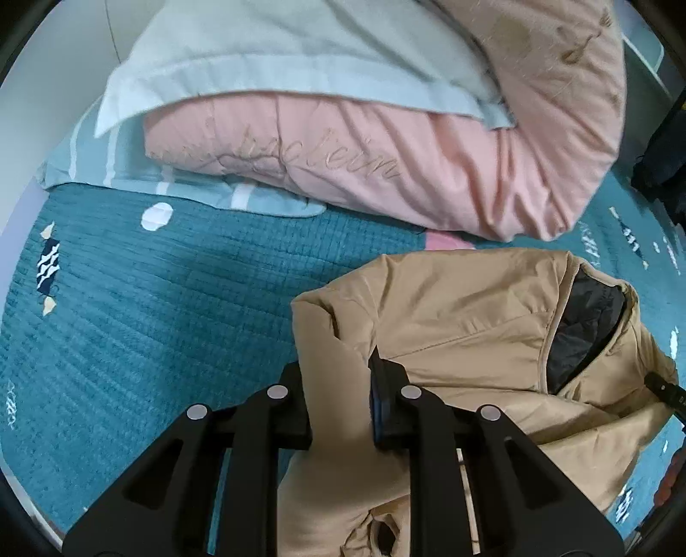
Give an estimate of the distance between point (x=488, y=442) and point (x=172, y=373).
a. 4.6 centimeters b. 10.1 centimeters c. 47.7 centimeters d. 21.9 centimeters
d
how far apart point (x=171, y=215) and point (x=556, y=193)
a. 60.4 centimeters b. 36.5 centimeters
b
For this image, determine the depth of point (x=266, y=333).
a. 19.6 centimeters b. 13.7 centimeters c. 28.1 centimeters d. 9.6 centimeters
a
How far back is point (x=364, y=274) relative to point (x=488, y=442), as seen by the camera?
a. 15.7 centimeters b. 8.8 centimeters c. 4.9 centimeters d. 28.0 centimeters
b
